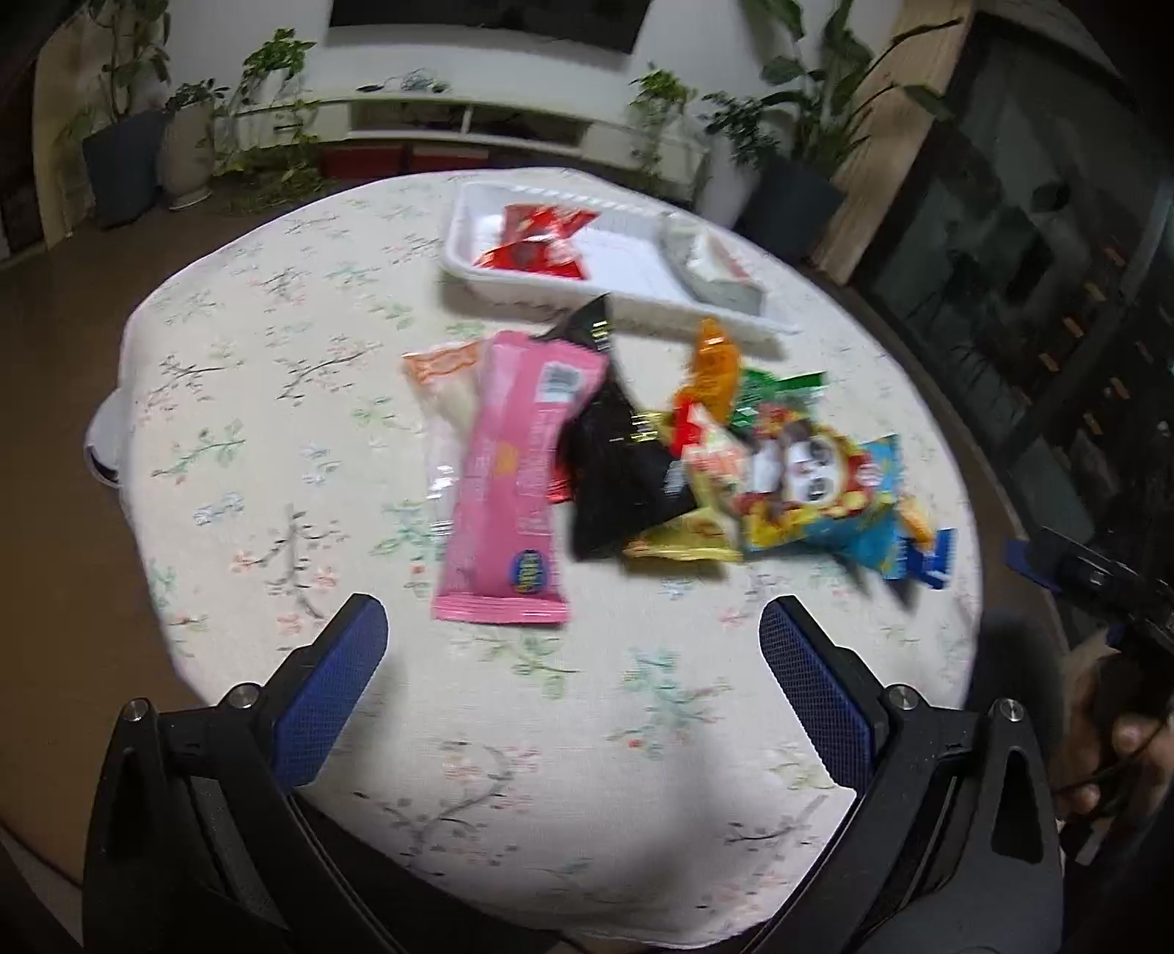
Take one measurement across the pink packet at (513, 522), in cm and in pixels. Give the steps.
Real span ≈ 10.9 cm
Edges: (498, 623), (541, 341)
Span in the image = √((541 - 498)² + (623 - 341)²) = 285 px
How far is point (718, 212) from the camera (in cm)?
181.3
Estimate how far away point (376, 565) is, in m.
0.155
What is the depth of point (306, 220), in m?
0.305
